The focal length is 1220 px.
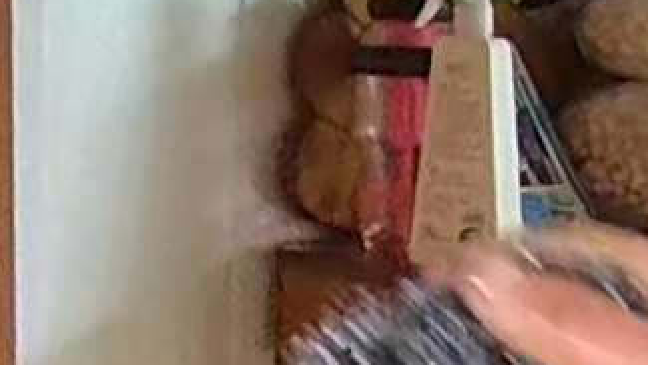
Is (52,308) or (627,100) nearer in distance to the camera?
(52,308)

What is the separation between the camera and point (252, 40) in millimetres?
1040

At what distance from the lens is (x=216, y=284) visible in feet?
3.419

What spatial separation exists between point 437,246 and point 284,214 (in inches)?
6.65

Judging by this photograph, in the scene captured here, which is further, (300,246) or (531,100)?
(531,100)

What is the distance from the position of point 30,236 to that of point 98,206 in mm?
60

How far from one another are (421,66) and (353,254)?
0.181 meters

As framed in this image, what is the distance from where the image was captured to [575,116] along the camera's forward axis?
124.5 centimetres

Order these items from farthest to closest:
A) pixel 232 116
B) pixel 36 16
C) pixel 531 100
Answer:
pixel 531 100, pixel 232 116, pixel 36 16

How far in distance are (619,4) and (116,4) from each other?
0.548 meters

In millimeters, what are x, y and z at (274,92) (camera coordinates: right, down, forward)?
(-42, -77, 1061)

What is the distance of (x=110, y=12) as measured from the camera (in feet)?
3.042

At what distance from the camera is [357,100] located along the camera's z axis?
1.051 metres

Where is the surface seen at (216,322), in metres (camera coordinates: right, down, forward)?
(-0.091, 0.118, 1.043)

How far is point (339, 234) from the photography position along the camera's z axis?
1.070 m

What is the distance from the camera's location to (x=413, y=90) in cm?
103.4

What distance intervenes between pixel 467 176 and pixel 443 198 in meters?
0.028

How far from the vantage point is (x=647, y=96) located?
1213 mm

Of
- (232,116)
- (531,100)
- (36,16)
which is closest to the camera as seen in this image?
(36,16)

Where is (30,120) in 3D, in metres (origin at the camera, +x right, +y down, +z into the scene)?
(-0.208, -0.044, 0.893)

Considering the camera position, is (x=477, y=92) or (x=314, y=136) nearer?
(x=477, y=92)

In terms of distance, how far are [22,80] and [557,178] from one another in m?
0.520

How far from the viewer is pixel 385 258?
1062 mm
